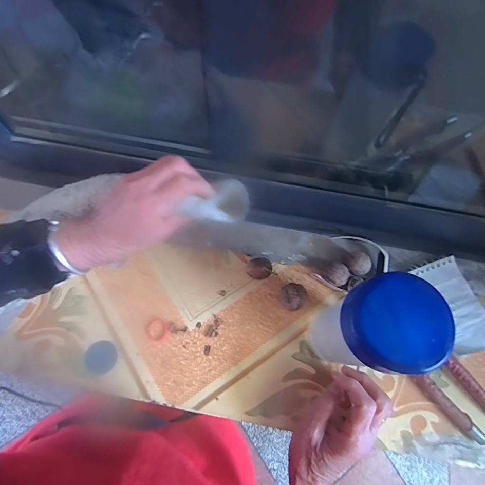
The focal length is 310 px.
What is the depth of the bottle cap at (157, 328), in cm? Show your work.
Opposite edges: (157, 317), (157, 342)
Actual size ~ 3.1 cm
Size in the image = 342 - 317 = 25 px
Depth = focal length * actual size / size in the image = 310 * 3.1 / 25 = 38.4 cm
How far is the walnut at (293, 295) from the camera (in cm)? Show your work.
Opposite edges: (292, 282), (292, 311)
Actual size ~ 3.8 cm
Size in the image = 311 - 282 = 29 px
Depth = focal length * actual size / size in the image = 310 * 3.8 / 29 = 40.6 cm
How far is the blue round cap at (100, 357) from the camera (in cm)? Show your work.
Opposite edges: (101, 340), (101, 375)
Actual size ~ 4.2 cm
Size in the image = 375 - 340 = 35 px
Depth = focal length * actual size / size in the image = 310 * 4.2 / 35 = 37.2 cm
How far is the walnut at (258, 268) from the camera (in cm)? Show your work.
Opposite edges: (246, 268), (272, 268)
Actual size ~ 3.5 cm
Size in the image = 272 - 246 = 26 px
Depth = focal length * actual size / size in the image = 310 * 3.5 / 26 = 41.7 cm
